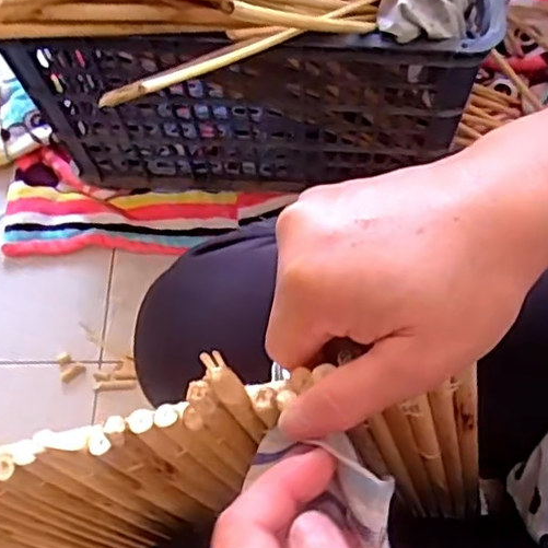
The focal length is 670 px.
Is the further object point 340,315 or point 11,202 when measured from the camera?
point 11,202

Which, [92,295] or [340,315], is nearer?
[340,315]

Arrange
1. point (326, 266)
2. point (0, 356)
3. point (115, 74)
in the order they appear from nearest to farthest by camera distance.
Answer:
point (326, 266), point (115, 74), point (0, 356)

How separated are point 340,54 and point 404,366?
1.540ft

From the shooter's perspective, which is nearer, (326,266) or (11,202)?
(326,266)

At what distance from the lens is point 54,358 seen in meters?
0.799

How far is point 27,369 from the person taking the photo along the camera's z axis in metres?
0.801

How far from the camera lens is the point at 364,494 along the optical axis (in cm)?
23.1

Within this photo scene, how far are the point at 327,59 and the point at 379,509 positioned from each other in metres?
0.495

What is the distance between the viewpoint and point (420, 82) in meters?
0.662

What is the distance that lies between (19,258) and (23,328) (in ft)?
0.296

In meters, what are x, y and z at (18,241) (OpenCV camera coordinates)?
(-0.308, -0.038, 0.852)

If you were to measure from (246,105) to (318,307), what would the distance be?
52.6 cm

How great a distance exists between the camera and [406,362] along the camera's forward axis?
0.699ft

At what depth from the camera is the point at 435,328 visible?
209 millimetres

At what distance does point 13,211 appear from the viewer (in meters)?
0.863

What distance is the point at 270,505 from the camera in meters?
0.214

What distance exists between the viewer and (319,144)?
2.533ft

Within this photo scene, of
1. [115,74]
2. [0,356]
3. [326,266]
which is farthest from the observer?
[0,356]

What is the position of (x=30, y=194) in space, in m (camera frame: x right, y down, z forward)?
(-0.299, -0.098, 0.868)

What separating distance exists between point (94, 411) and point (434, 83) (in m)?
0.517

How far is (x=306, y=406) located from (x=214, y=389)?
0.033m

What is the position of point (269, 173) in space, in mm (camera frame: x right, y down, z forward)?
(-2, -125, 849)
